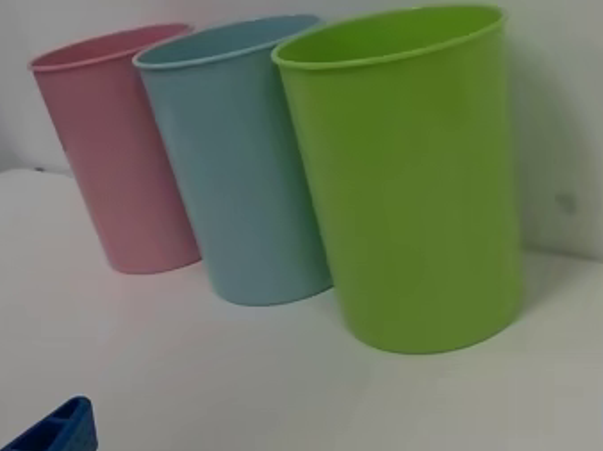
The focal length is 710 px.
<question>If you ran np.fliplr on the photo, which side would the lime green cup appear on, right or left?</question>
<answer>left</answer>
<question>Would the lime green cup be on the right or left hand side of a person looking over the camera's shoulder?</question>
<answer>right</answer>
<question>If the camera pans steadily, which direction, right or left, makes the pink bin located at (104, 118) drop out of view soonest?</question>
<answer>right</answer>
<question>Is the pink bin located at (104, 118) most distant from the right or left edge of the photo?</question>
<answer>right</answer>
